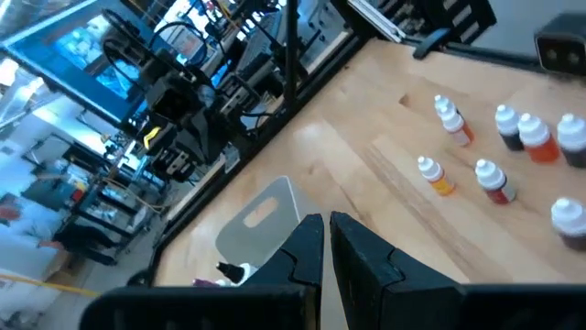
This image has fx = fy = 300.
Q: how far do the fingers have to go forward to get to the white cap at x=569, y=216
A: 0.057 meters
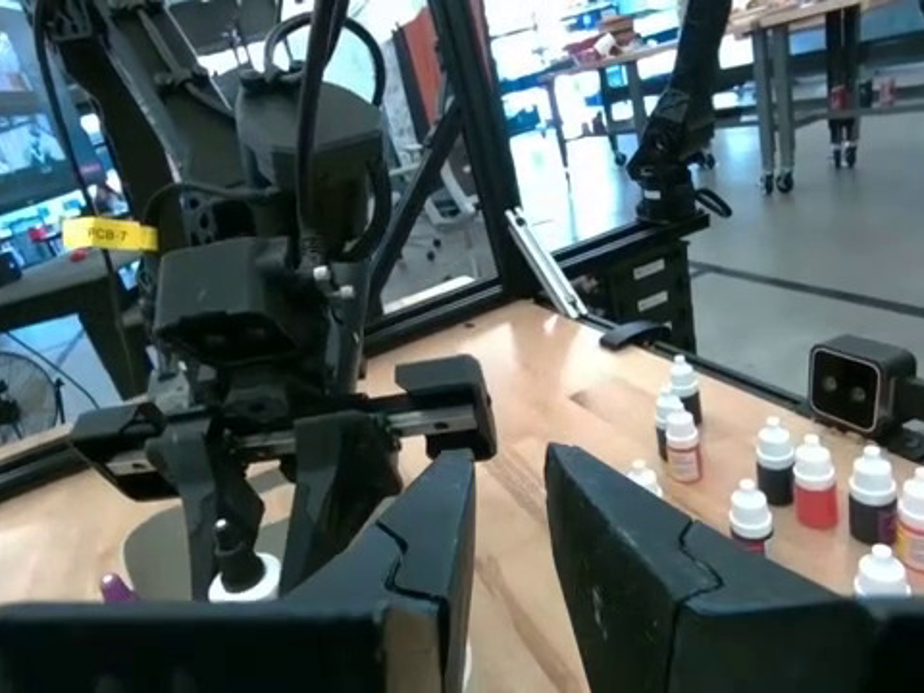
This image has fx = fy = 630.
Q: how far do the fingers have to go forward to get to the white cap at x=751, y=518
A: 0.142 meters
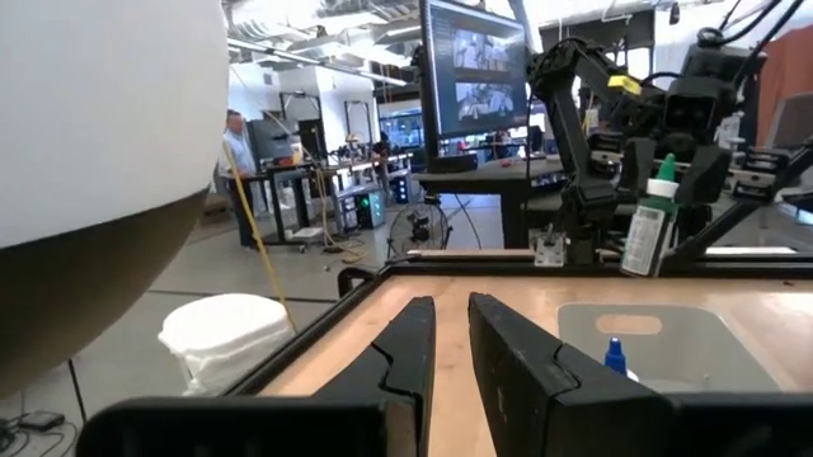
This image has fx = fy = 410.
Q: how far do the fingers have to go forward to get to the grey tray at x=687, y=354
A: 0.213 meters
